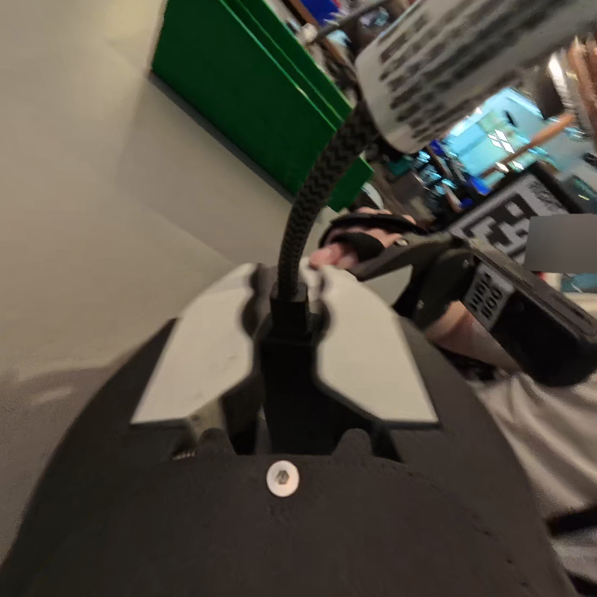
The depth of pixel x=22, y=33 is 19.9 cm.
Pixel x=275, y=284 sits 11.9 cm from the camera.
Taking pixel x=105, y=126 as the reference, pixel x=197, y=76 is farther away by 7.3 cm.
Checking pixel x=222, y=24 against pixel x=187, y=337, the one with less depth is pixel x=187, y=337.
